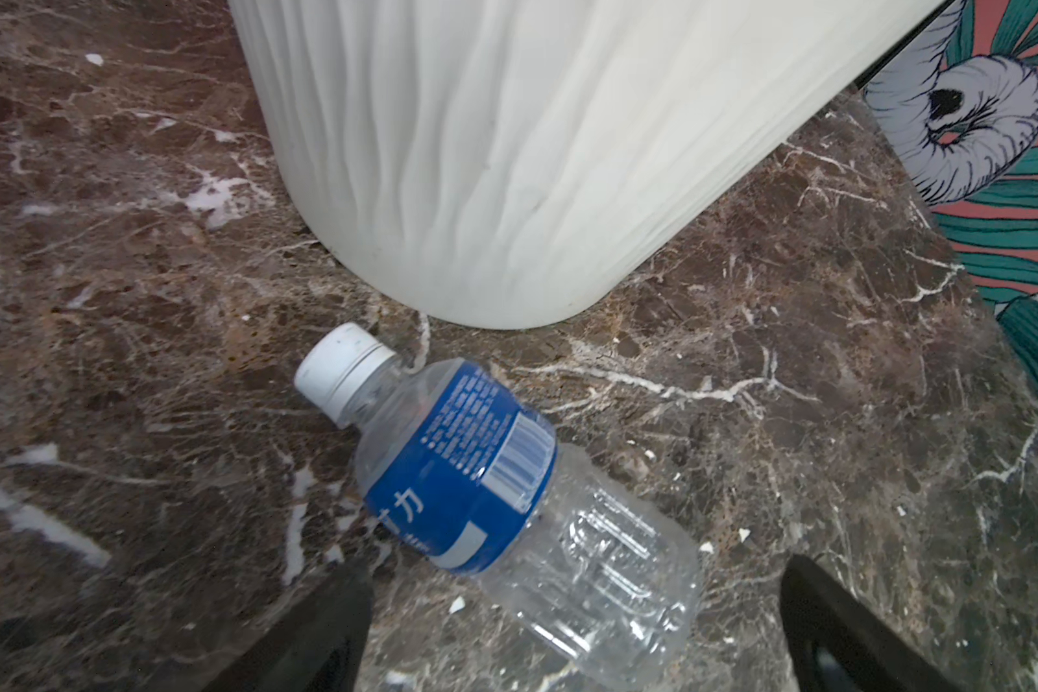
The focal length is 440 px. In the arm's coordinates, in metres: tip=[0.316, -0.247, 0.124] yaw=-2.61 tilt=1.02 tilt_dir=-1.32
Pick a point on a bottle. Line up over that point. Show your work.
Bottle: at (505, 504)
Where the gripper would land: (485, 583)
Offset right in the image ≈ -0.001 m
Offset up in the image ≈ 0.022 m
Image right, in the arm's axes = (cos(yaw), sin(yaw)) = (cos(-2.61), sin(-2.61)) = (-0.862, -0.507)
Image up, in the arm's axes = (-sin(yaw), cos(yaw)) = (0.507, -0.862)
Move = offset right × image right + offset up × image up = -0.001 × (-0.862, -0.507) + 0.022 × (0.507, -0.862) = (0.012, -0.018) m
Goal = tip + move = (0.316, -0.247) + (0.012, -0.018) = (0.328, -0.265) m
Distance to move = √(0.012² + (-0.018)²) = 0.022 m
Lined up before the move (within 0.02 m)? 0.022 ≥ 0.02, so no
